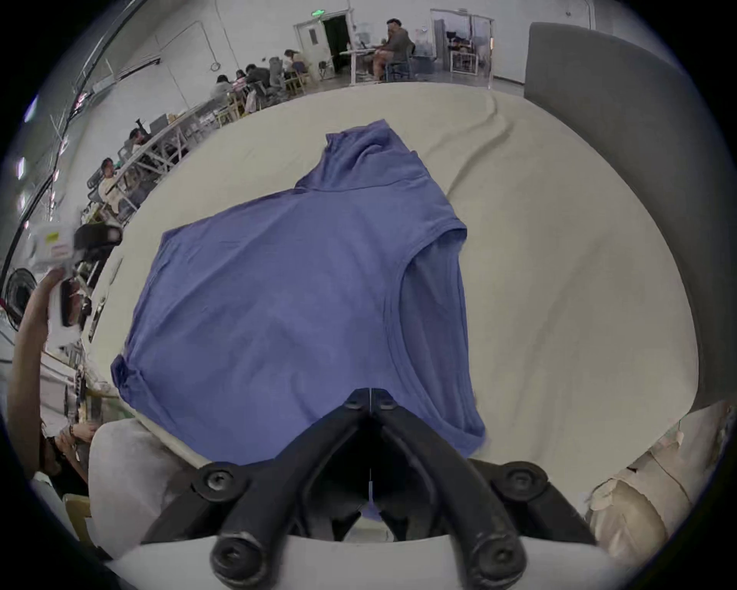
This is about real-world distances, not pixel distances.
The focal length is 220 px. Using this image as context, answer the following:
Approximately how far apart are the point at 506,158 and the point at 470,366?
15.19 inches

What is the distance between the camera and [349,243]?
0.241m

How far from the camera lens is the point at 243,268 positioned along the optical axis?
251 millimetres

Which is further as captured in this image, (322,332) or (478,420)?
(322,332)

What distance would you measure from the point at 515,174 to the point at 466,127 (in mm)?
210

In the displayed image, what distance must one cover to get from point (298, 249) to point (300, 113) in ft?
2.360

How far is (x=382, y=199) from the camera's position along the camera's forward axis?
271 mm

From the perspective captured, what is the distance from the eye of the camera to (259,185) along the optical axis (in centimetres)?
35.9

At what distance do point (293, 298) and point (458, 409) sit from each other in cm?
19.1

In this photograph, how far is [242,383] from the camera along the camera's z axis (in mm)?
195

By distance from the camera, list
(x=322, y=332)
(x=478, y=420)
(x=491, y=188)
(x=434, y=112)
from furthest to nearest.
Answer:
(x=434, y=112), (x=491, y=188), (x=322, y=332), (x=478, y=420)

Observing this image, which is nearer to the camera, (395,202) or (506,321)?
(506,321)

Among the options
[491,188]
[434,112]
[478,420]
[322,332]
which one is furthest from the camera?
[434,112]

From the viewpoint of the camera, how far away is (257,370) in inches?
7.80

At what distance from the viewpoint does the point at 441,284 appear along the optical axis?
20.8 centimetres

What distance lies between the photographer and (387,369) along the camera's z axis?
182mm

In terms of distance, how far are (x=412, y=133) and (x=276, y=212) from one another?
1.085ft

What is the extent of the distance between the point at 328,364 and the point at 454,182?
294mm

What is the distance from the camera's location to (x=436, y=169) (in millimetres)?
297

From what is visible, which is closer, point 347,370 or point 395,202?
point 347,370

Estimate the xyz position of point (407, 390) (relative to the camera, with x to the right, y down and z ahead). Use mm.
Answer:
(33, 80, 170)

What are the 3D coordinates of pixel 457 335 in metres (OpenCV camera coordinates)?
(0.081, 0.037, 0.185)

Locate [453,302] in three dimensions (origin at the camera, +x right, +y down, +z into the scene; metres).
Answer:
(0.081, 0.007, 0.199)
